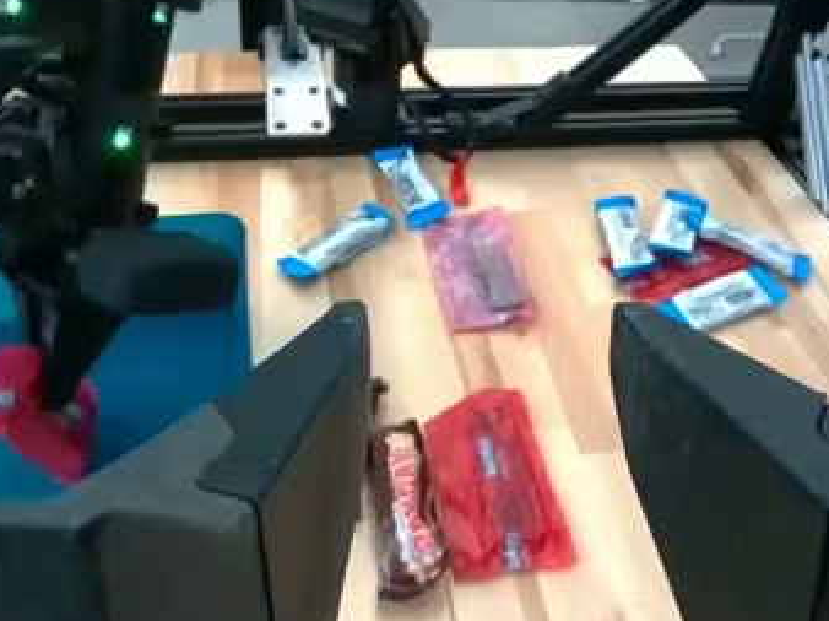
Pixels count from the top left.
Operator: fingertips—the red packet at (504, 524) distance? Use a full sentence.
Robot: Right now, the red packet at (504, 524) is 33 cm from the gripper tips.
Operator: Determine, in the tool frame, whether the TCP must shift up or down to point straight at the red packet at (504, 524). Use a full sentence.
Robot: In the end effector's frame, the vertical direction toward the red packet at (504, 524) is down.
